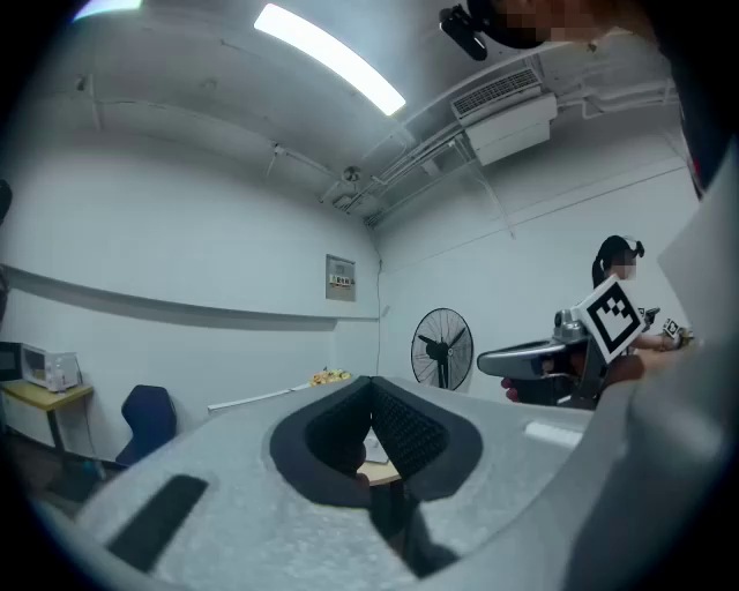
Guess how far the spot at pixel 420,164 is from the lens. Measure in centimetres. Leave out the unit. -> 184.8
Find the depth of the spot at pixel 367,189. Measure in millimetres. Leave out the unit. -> 2162
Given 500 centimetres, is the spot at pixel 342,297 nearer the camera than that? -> yes
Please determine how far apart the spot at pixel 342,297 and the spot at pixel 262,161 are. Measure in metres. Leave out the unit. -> 1.885
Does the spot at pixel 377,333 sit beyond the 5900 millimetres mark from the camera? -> no
